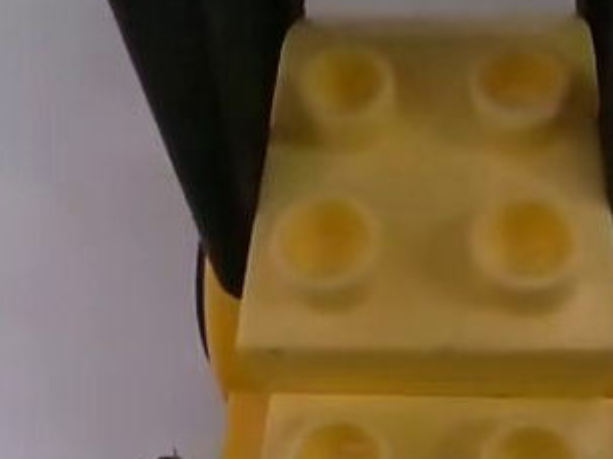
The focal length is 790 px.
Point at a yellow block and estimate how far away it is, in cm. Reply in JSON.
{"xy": [433, 245], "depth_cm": 7.0}
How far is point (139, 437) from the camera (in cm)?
11.1
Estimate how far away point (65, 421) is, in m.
0.112
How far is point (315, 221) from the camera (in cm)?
7.2
